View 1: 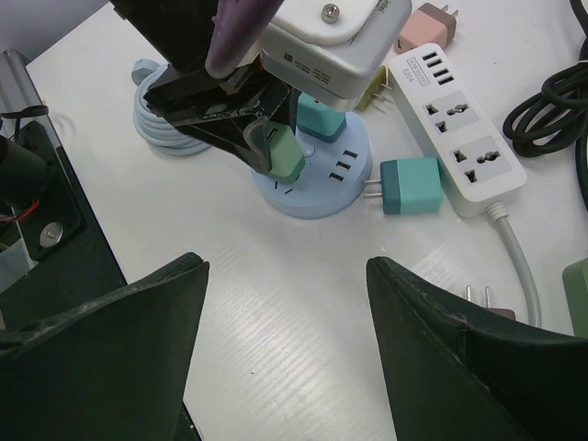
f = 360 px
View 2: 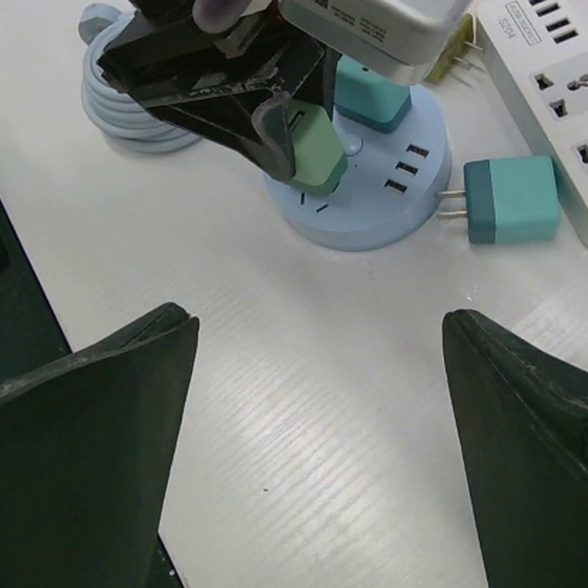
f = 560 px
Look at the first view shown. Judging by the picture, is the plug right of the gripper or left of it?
right
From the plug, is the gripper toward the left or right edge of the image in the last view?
left
